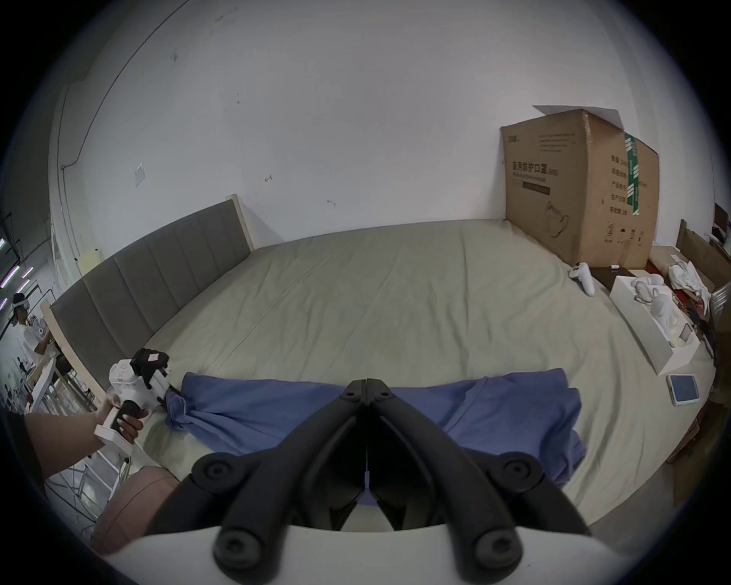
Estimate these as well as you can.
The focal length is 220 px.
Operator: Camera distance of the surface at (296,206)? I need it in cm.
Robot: Approximately 111.6 centimetres
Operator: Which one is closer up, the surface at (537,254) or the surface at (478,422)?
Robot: The surface at (478,422)
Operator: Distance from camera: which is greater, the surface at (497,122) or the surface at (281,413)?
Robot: The surface at (497,122)
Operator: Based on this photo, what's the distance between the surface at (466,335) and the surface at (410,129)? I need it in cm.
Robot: Approximately 98.4 centimetres
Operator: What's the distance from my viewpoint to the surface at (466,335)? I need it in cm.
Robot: Approximately 36.0 centimetres
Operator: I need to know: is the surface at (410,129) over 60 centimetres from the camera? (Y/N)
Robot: Y
